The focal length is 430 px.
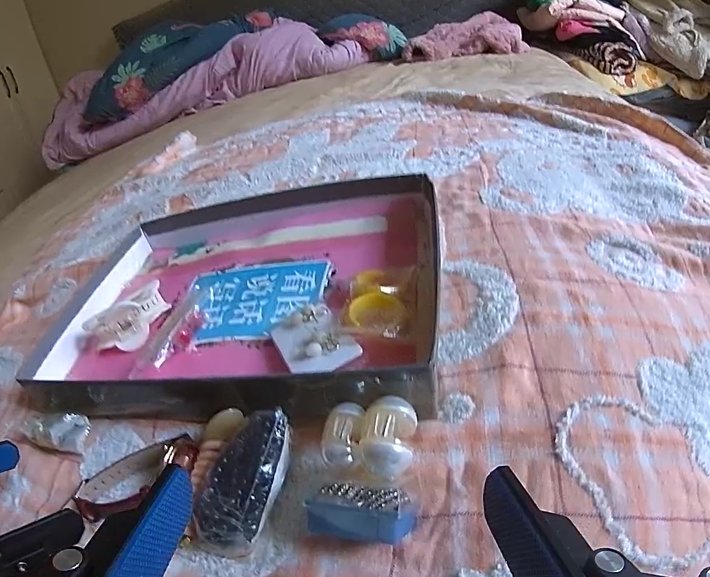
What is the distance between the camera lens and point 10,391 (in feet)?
0.980

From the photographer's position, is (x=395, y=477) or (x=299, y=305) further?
(x=299, y=305)

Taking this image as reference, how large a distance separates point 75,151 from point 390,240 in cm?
164.0

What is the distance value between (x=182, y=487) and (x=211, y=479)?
96 mm

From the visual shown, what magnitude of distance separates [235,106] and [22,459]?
125.4cm

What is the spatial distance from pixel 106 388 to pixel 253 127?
2.585ft

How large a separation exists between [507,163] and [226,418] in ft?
1.313

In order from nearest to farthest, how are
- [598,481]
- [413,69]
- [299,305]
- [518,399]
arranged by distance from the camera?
[598,481], [518,399], [299,305], [413,69]

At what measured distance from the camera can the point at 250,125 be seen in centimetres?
92.1

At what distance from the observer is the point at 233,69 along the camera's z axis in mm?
1393

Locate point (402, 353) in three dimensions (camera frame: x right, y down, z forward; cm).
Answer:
(2.6, 3.5, 23.3)

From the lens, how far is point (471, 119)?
624 millimetres

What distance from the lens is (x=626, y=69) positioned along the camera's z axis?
3.793 feet

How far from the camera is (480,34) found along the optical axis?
1233mm

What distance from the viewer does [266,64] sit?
1374mm

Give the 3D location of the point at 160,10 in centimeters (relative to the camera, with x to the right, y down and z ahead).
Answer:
(-101.6, -157.9, 182.7)

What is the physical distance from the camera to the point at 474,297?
0.888ft

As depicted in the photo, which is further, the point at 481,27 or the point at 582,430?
the point at 481,27

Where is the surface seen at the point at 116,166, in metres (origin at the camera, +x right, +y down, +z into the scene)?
(-0.666, -0.374, 1.064)

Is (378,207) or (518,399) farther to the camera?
(378,207)

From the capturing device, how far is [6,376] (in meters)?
0.321

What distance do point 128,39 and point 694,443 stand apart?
8.910ft

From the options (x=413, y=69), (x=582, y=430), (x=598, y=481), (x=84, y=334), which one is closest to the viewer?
(x=598, y=481)
